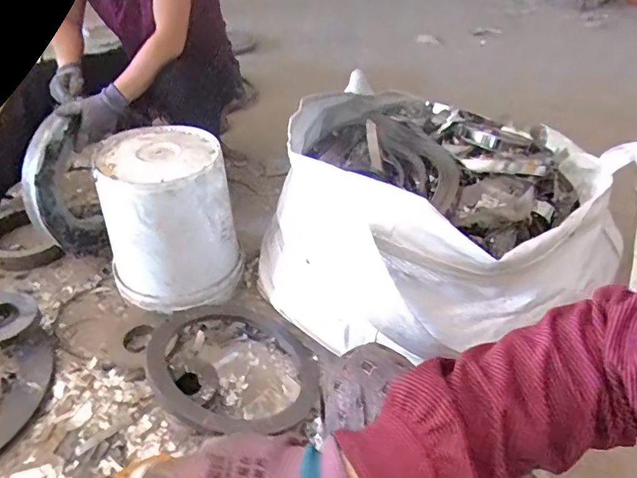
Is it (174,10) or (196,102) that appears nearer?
(174,10)

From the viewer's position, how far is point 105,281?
1.25 metres

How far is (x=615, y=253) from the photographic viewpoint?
37.54 inches

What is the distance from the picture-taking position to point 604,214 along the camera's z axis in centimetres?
90.0

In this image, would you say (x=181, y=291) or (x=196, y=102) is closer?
(x=181, y=291)

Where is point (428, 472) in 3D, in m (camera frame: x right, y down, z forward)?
(0.059, 0.125, 0.257)

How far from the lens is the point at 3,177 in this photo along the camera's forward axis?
136.7cm

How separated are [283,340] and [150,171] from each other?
0.47 meters

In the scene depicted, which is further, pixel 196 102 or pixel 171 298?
pixel 196 102

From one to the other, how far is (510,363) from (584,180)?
0.87m

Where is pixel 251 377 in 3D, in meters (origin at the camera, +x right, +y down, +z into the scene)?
(-0.145, 0.301, 1.041)

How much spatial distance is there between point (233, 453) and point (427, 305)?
53.8cm

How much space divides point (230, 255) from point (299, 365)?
0.32 meters

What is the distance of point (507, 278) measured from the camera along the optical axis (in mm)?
755

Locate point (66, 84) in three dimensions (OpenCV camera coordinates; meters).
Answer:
(-0.631, -0.388, 1.200)

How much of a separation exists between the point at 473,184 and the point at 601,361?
25.49 inches

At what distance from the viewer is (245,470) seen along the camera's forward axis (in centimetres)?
26.0

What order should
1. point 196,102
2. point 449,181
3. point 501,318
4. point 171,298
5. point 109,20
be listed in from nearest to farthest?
point 501,318 < point 449,181 < point 171,298 < point 109,20 < point 196,102

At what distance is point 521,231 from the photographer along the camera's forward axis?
901 millimetres

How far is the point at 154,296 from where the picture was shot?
1.10 m

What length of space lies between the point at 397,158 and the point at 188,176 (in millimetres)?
419

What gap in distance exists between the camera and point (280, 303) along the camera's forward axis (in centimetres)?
114.5

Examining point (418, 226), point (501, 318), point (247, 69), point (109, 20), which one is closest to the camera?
point (418, 226)
